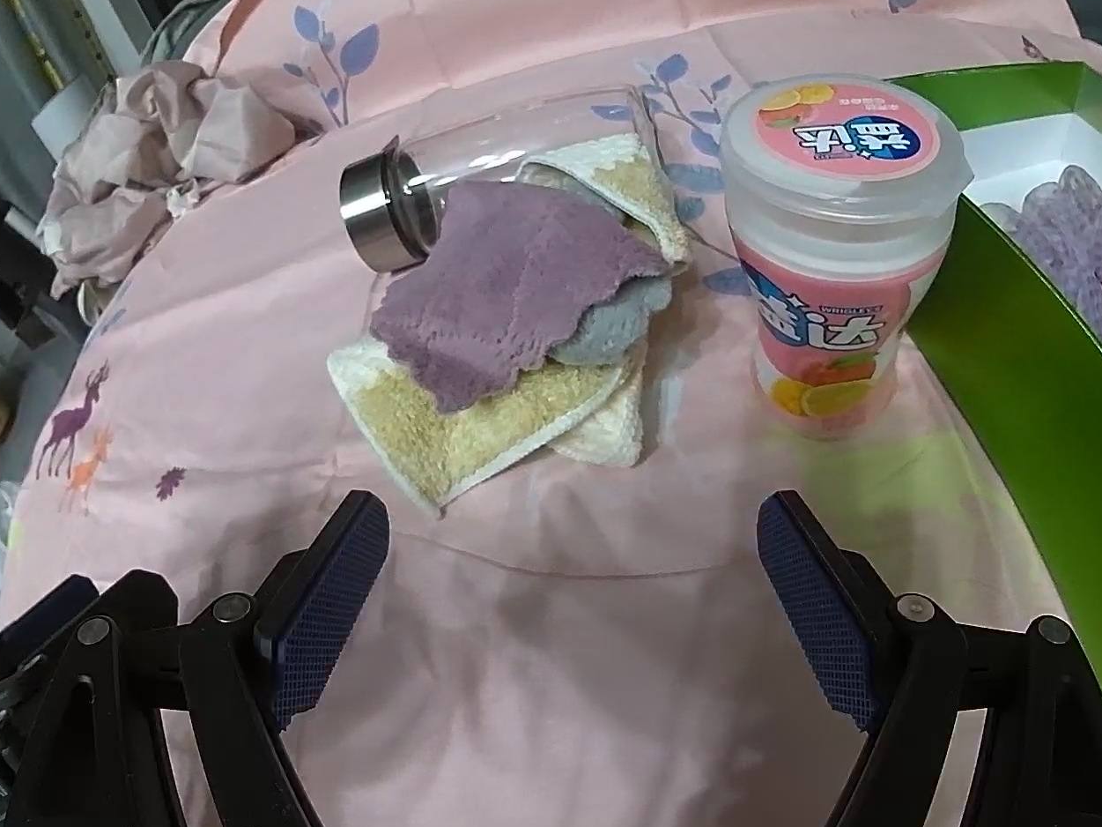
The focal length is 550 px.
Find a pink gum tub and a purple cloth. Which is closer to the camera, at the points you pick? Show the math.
Pink gum tub: at (839, 257), depth ≈ 11.2 cm
Purple cloth: at (505, 284), depth ≈ 17.5 cm
Compare the depths: 11.2 < 17.5
Answer: pink gum tub
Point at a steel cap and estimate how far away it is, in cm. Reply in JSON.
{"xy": [395, 213], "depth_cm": 26.0}
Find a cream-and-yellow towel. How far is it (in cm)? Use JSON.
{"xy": [483, 429], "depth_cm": 19.0}
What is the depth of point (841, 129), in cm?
11.1
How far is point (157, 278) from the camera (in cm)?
39.6
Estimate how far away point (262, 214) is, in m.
0.400
